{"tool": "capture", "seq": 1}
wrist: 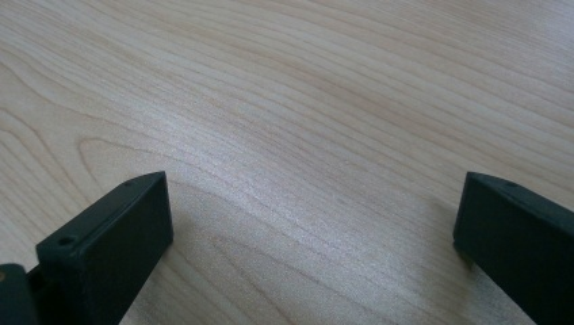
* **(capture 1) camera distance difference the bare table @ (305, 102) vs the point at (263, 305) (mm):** 33
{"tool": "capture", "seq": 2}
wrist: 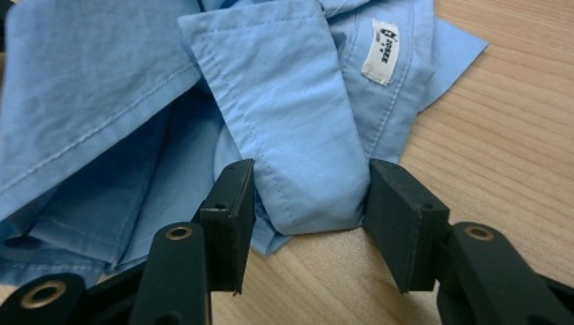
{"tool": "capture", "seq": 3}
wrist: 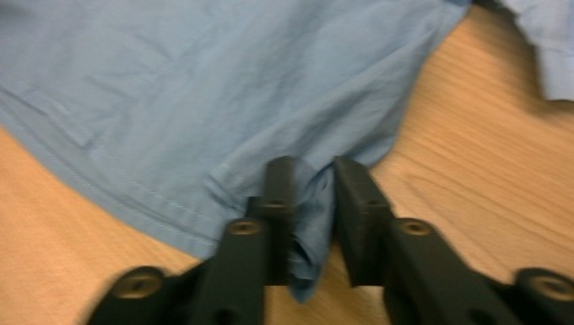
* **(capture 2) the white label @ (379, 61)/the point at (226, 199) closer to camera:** point at (226, 199)
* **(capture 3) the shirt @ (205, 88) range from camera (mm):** 118
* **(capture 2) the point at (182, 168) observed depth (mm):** 129
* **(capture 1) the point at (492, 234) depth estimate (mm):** 73
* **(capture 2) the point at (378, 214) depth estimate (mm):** 85
